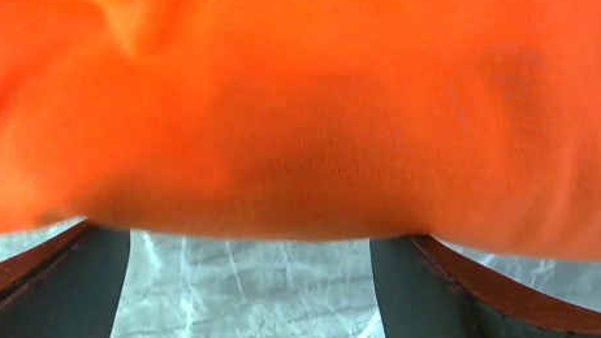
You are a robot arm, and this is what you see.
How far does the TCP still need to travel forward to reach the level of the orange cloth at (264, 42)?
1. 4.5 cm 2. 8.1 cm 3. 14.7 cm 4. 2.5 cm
4
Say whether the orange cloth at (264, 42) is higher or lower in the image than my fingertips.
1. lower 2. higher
2
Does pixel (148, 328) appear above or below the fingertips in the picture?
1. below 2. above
1
